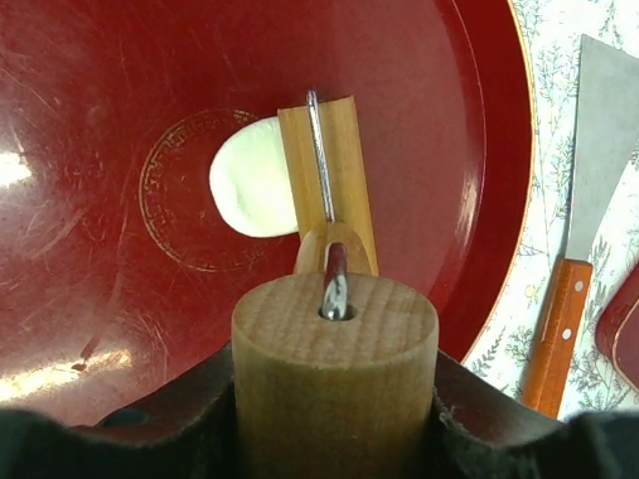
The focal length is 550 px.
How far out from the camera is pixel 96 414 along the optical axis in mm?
235

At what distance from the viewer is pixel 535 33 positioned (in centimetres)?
28.8

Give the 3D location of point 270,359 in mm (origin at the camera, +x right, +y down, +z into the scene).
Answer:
(-7, 17, 78)

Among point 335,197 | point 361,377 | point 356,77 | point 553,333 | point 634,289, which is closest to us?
point 361,377

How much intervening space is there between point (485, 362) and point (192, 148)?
22.0cm

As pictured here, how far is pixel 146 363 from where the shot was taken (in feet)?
0.78

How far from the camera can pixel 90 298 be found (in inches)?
8.78

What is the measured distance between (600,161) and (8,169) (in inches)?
12.31

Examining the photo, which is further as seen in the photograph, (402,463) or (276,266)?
(276,266)

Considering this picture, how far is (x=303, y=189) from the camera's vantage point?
0.21 m

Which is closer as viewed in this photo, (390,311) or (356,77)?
(390,311)

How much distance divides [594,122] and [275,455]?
12.19 inches

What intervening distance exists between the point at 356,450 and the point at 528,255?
0.28m

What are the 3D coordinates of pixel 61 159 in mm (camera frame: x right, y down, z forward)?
(-97, -30, 207)

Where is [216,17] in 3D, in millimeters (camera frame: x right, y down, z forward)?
(-41, -88, 218)

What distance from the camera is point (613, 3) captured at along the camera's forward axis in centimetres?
30.5

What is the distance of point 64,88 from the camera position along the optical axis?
202 mm

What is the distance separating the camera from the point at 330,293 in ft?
0.31

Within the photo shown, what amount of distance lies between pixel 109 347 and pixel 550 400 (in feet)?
0.86

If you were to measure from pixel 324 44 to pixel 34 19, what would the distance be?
112 millimetres

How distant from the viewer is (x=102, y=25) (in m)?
0.20

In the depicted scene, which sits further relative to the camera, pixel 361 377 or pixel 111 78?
pixel 111 78

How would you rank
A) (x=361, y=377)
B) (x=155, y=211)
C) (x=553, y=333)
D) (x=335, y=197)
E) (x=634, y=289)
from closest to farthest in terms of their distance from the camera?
(x=361, y=377), (x=335, y=197), (x=155, y=211), (x=553, y=333), (x=634, y=289)
